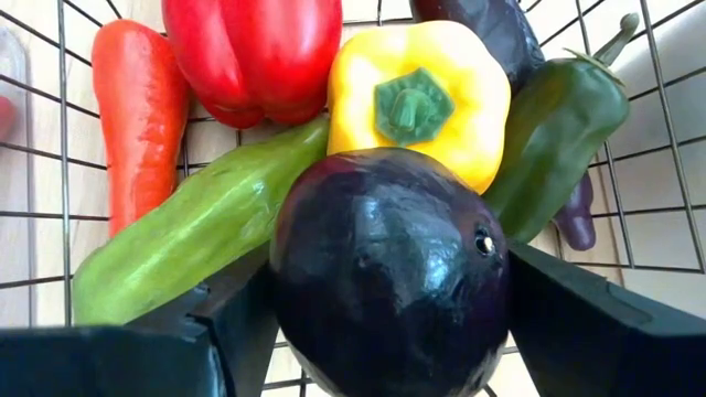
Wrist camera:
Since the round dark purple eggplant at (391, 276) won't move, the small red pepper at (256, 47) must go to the right in the image to meet it.
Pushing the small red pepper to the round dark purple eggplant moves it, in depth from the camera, closer
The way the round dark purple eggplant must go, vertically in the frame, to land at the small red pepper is up.
